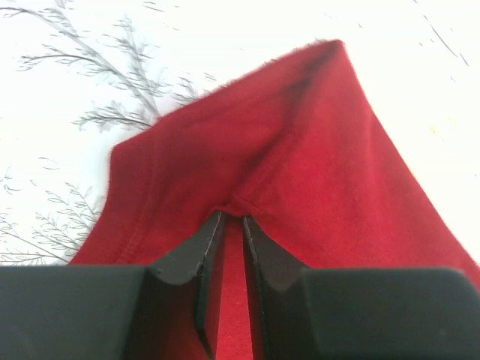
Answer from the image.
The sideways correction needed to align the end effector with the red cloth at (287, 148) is 27 mm to the right.
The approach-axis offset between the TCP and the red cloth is 22 mm.
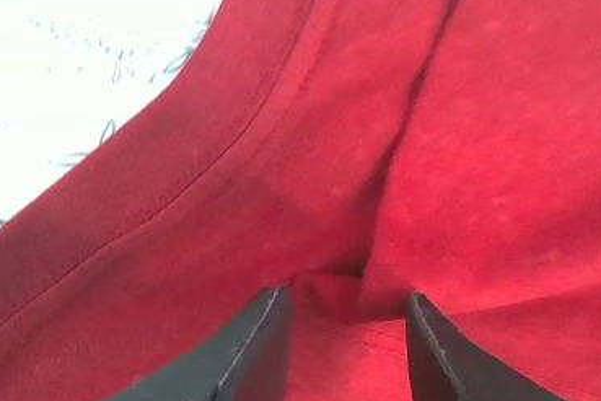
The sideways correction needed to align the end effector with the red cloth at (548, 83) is 51 mm to the right.
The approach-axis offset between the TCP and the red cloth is 49 mm.
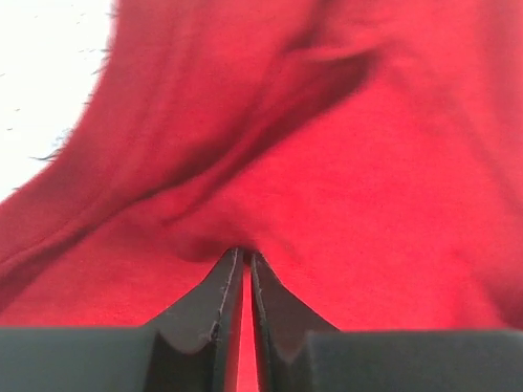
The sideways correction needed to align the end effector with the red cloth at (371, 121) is 44 mm to the right.
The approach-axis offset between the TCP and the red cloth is 32 mm.
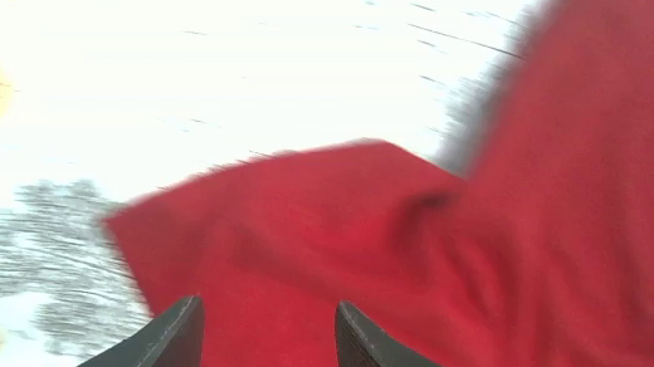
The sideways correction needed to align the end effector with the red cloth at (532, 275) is 127 mm to the right.
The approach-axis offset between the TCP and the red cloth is 61 mm.
